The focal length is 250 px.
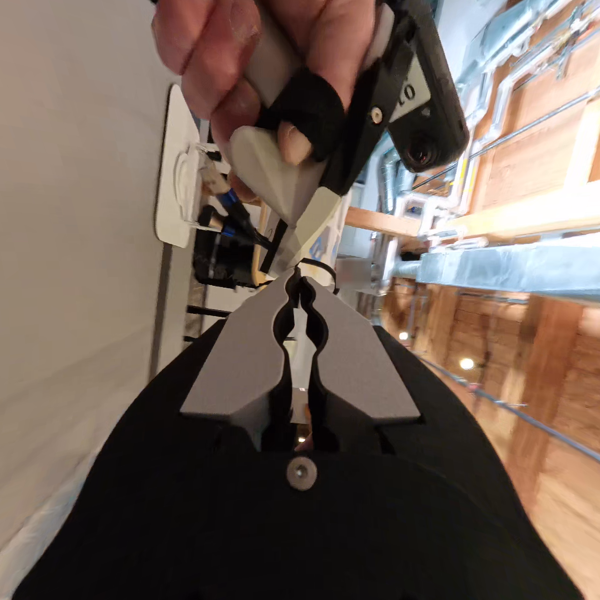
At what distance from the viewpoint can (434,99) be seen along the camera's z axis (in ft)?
0.510

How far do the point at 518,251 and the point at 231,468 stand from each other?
7.355 ft

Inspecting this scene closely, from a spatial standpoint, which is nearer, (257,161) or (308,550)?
(308,550)

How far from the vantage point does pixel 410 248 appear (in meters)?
3.694

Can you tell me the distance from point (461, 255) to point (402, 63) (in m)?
2.485

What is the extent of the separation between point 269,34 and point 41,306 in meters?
0.239

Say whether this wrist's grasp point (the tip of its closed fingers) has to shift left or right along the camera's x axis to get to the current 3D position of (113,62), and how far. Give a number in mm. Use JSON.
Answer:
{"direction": "left", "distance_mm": 175}

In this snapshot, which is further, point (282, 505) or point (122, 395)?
point (122, 395)

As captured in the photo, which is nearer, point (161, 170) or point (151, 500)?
point (151, 500)

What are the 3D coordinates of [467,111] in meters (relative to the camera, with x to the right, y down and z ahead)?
(1.815, -2.046, 2.731)

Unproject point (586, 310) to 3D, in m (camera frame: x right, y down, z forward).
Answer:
(2.221, 0.079, 1.952)

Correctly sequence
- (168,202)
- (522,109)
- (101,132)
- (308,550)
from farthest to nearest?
(522,109) > (168,202) > (101,132) > (308,550)

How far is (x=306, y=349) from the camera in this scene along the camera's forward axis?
495.5 centimetres

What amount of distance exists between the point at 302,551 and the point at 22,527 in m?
0.320

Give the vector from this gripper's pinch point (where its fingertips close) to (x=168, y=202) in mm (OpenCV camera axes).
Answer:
(-209, -139, 245)

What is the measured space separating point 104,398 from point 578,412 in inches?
117.52

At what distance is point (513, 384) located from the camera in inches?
81.95

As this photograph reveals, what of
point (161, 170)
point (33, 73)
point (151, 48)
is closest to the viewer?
point (33, 73)

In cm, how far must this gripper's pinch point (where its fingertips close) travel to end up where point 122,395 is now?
33.8

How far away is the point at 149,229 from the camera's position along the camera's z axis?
35.5 cm

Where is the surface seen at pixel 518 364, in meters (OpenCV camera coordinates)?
(1.784, 0.529, 2.054)

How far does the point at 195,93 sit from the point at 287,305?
0.116 m

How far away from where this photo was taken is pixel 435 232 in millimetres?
2518

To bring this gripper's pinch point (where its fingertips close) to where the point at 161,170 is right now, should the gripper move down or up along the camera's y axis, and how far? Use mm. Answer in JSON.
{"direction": "up", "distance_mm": 172}

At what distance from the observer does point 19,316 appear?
0.586 feet

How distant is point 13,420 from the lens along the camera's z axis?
0.186 m

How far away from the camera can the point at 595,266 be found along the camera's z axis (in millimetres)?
1285
